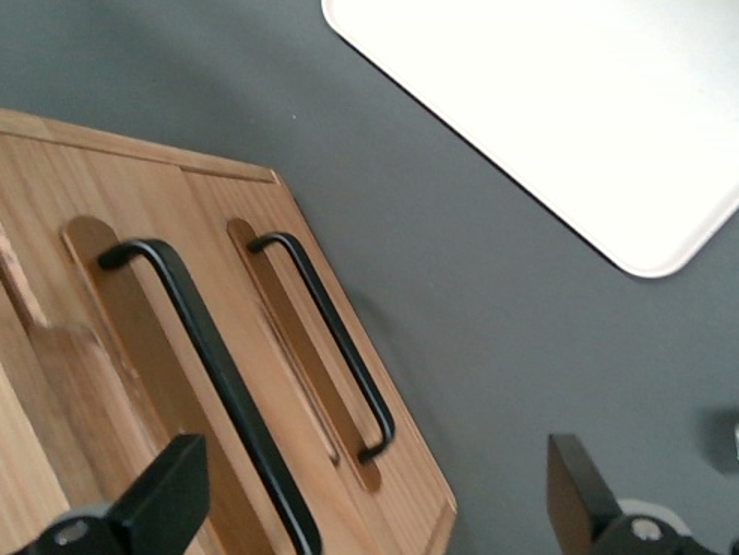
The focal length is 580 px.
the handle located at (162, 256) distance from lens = 25.5 cm.
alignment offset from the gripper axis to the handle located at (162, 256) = Left 9.9 cm; up 3.6 cm.
